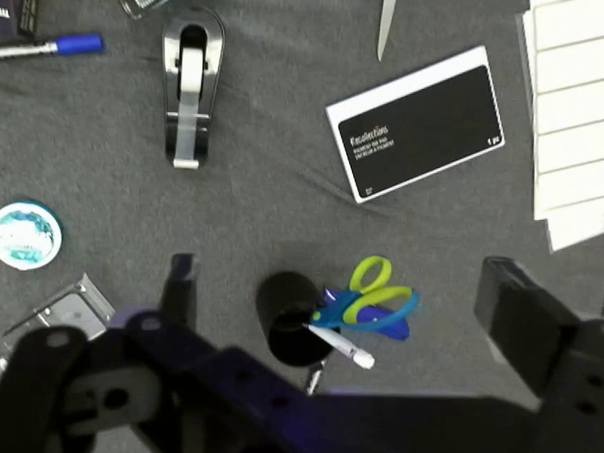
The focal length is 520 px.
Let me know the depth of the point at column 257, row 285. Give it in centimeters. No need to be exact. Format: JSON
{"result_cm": 66}

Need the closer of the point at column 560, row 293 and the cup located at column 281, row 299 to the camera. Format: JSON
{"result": "cup located at column 281, row 299"}

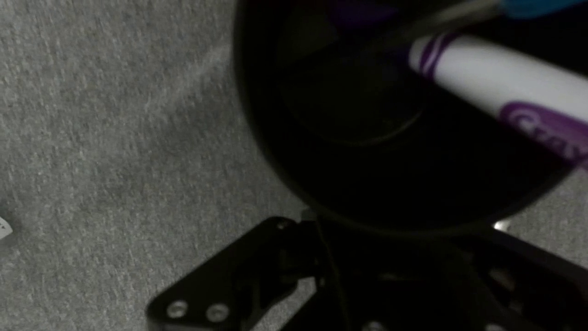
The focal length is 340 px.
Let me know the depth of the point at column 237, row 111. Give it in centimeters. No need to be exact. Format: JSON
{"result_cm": 18}

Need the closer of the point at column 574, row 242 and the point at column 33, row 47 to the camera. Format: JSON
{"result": "point at column 33, row 47"}

